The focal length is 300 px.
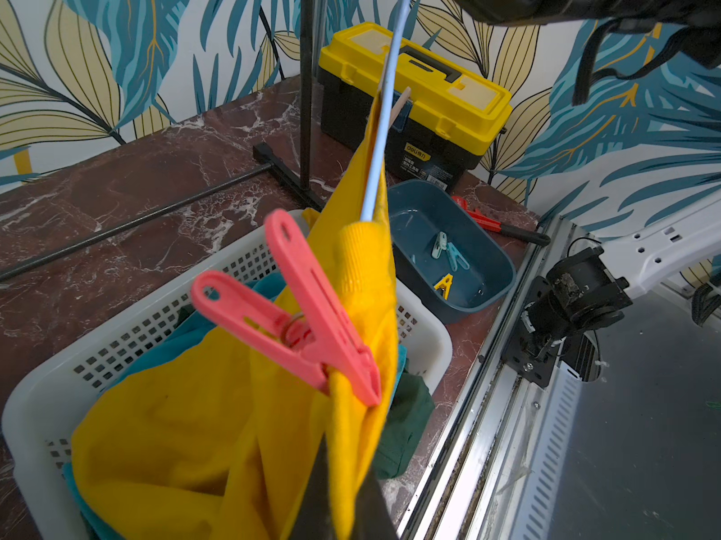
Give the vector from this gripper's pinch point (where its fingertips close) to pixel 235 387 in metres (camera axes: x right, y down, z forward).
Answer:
(-0.100, 0.043, 0.154)

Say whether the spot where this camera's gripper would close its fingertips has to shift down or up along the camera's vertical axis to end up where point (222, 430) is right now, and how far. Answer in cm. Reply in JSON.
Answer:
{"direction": "down", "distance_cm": 6.9}

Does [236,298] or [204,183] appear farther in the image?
[204,183]

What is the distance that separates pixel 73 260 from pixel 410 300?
46.8 centimetres

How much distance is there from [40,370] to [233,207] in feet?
1.106

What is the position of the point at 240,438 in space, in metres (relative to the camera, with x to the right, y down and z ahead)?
(-0.087, 0.114, 0.214)

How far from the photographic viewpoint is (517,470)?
0.393 meters

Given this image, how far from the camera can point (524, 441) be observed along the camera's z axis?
0.417 m

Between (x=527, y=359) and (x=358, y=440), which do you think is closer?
(x=358, y=440)

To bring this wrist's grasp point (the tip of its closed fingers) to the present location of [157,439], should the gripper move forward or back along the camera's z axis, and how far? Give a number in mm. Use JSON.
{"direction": "forward", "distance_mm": 128}

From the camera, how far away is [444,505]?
0.357 meters

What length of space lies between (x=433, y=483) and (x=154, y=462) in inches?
11.85

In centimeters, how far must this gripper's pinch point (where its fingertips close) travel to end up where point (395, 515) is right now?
32.3

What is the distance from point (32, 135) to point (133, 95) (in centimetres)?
16.8

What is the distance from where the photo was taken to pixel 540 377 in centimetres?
46.9

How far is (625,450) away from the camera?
17.34 inches

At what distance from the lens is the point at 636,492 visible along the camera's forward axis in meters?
0.412

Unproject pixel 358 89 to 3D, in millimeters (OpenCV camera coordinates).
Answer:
(-6, -321, 574)

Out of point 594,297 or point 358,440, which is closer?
point 358,440

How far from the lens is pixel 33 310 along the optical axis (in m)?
0.354

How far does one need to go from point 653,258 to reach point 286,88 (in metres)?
0.786

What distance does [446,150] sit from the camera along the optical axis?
1.829 feet

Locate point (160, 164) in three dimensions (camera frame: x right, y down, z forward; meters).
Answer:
(-0.368, -0.183, 0.532)

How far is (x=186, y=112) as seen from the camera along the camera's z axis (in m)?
0.632

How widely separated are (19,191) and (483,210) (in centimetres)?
83.0

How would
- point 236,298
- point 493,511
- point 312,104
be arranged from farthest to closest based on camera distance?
point 312,104 > point 493,511 > point 236,298

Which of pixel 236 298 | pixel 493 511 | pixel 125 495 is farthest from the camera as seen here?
pixel 493 511
